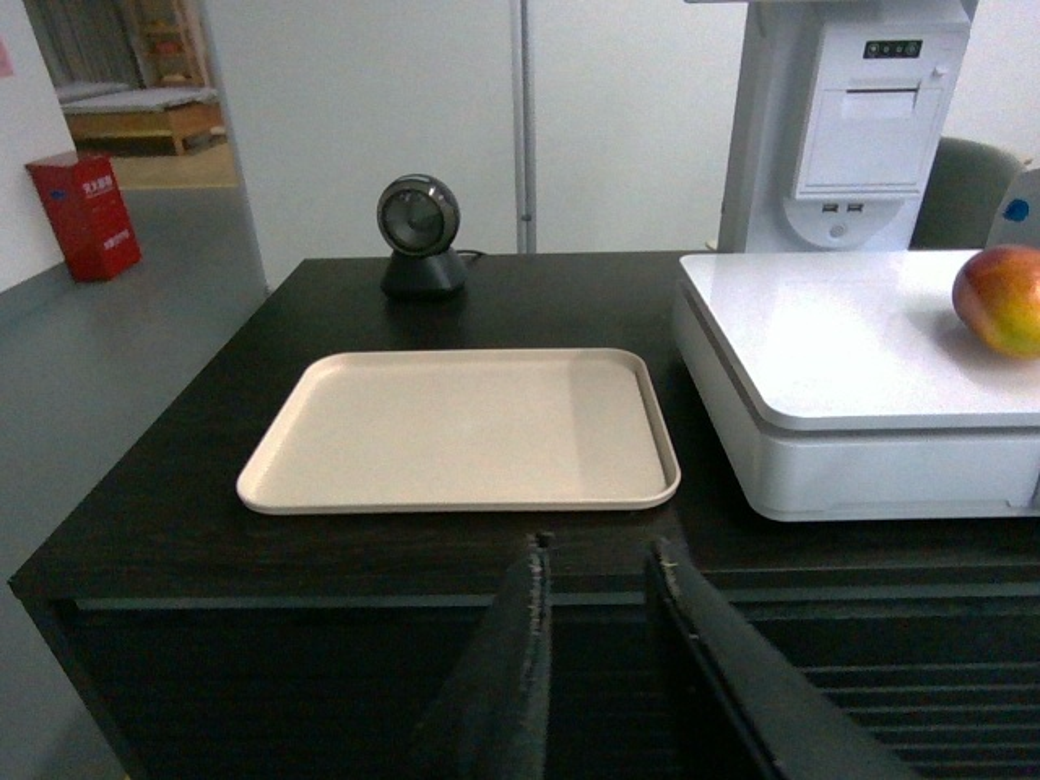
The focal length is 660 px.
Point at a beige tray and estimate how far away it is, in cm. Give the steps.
Position in the image: (485, 429)
Endpoints: (266, 433), (664, 428)
Apparent size = √((664 - 266)² + (433 - 428)²) = 398 px
True size ≈ 30.2 cm
Depth = focal length · true size / apparent size = 660 · 30.2 / 398 = 50.1 cm
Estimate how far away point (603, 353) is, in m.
0.601
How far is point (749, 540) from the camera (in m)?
0.399
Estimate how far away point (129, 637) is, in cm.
40.3
